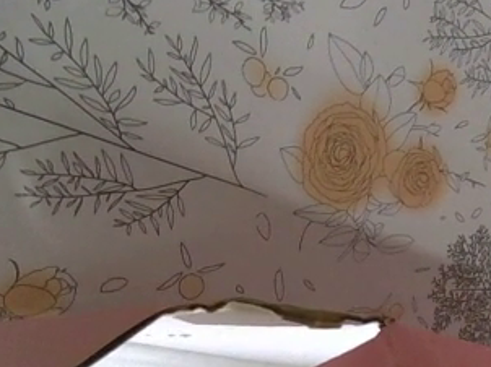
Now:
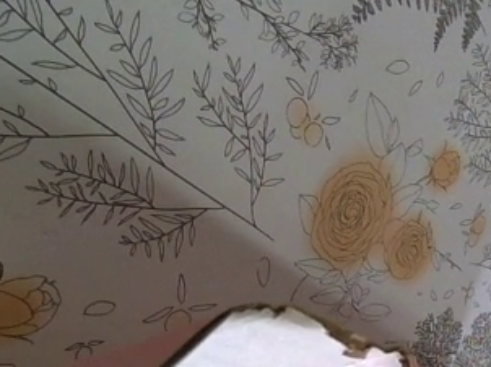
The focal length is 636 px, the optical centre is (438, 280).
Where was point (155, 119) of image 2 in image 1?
[113, 111]
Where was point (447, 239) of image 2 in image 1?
[461, 159]
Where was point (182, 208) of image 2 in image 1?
[165, 184]
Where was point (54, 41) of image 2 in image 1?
out of view
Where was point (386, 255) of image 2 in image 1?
[392, 187]
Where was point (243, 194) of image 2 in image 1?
[220, 159]
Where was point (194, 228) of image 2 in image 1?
[181, 199]
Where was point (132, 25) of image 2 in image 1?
[64, 32]
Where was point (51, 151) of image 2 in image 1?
[27, 160]
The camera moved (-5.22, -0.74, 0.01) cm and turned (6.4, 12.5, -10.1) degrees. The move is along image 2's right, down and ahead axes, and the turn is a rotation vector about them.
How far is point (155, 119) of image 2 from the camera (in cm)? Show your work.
Same point in image 1: (113, 111)
Lens distortion: small
With the camera's turn undone = (113, 111) rotated by (-6.4, -12.5, 10.1) degrees = (-38, 93)
Disparity in x = -38 − 155 = -193 px
Pixels from centre = -38 − 438 = -476 px
Depth = (focal length × move right − pixels from centre × move ahead) / disparity = (636 × (-5.22) − (-476) × 0.01) / (-193) = (-3319.92 − (-4.76)) / (-193) = -3315.16 / (-193) = 17.2 cm
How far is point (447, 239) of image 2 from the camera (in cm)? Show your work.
Same point in image 1: (461, 159)
Lens distortion: small
With the camera's turn undone = (461, 159) rotated by (-6.4, -12.5, 10.1) degrees = (337, 224)
Disparity in x = 337 − 447 = -110 px
Pixels from centre = 337 − 438 = -101 px
Depth = (focal length × move right − pixels from centre × move ahead) / disparity = (636 × (-5.22) − (-101) × 0.01) / (-110) = (-3319.92 − (-1.01)) / (-110) = -3318.91 / (-110) = 30.2 cm
